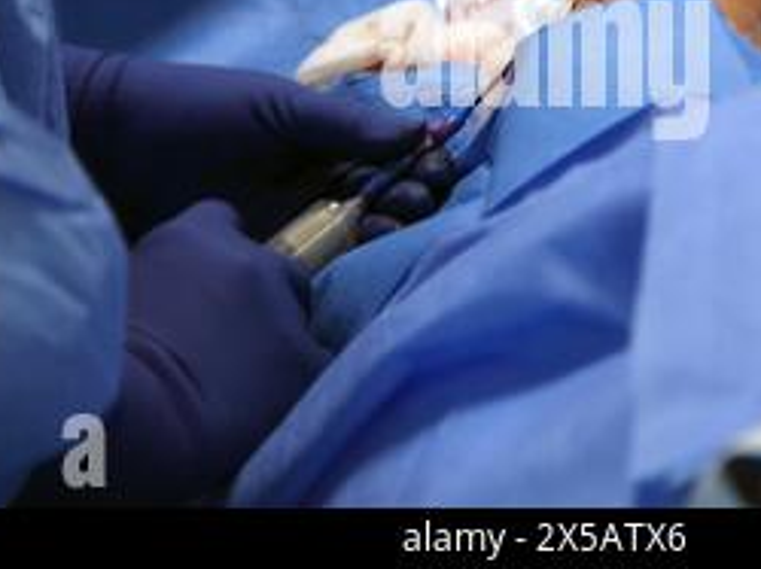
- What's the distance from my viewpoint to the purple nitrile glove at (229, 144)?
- 97.2 cm
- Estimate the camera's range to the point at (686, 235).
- 75.1 cm
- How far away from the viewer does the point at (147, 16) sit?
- 106.7 cm
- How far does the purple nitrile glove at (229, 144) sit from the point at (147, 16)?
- 12.2 cm
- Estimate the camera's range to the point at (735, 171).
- 76.4 cm
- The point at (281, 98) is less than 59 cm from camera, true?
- no
